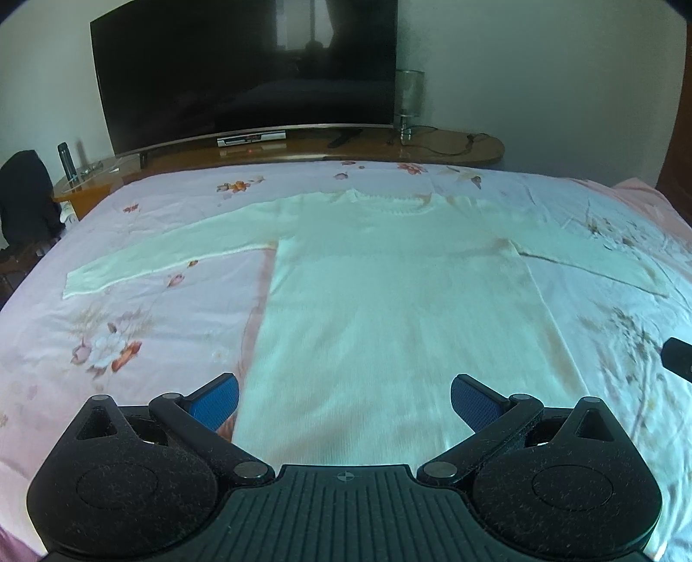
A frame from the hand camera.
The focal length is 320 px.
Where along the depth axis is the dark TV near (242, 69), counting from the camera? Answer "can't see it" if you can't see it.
87.9 centimeters

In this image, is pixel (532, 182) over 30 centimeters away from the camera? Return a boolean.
true

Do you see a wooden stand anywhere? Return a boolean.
true

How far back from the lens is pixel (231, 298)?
38.6 centimeters

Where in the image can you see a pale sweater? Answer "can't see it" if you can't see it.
(389, 303)

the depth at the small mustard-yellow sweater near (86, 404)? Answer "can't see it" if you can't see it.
can't see it

